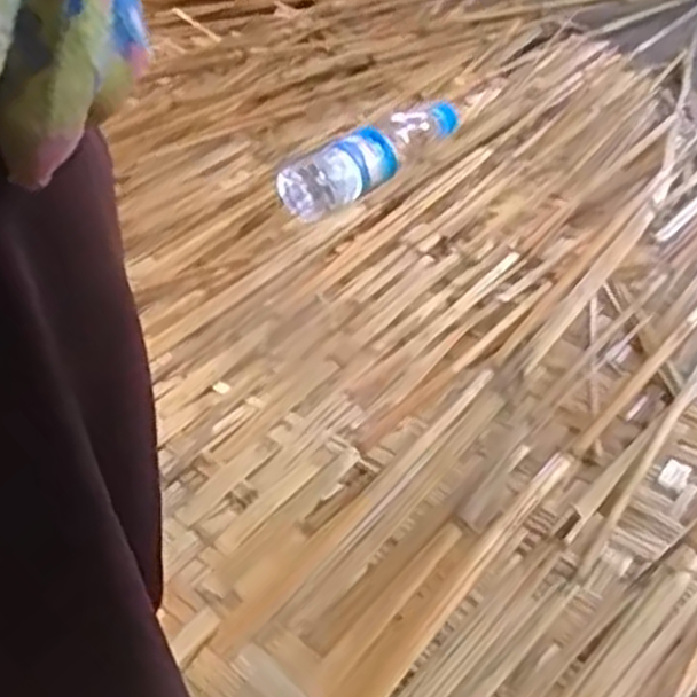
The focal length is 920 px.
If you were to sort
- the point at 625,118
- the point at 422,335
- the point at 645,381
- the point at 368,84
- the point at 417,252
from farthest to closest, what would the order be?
the point at 368,84 → the point at 625,118 → the point at 417,252 → the point at 422,335 → the point at 645,381

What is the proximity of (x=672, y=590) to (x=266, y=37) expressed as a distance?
986mm

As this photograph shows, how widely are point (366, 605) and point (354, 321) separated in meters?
0.28

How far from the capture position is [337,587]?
0.59m

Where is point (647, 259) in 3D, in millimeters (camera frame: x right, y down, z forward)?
(255, -76, 784)

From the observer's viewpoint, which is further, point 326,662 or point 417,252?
point 417,252

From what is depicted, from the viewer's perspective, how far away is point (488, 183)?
37.12 inches

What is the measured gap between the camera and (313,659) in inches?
21.81

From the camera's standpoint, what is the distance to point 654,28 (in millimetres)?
1217

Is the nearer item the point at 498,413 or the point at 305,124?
the point at 498,413

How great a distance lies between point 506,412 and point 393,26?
0.74 meters

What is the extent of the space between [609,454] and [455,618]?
0.17 metres

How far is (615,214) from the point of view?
0.84 m

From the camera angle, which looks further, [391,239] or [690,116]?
[690,116]

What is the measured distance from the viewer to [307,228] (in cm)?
90.2

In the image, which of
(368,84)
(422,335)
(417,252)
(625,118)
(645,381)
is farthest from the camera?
(368,84)

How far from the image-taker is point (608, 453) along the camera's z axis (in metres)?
0.64

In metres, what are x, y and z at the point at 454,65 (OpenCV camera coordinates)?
(0.132, -0.352, 1.142)

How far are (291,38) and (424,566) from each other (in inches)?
35.52

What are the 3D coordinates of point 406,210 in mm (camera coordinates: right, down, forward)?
(57, -137, 907)

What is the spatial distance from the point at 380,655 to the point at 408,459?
15.3 cm

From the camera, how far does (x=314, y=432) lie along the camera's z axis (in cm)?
69.1

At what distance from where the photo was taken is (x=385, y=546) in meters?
0.62
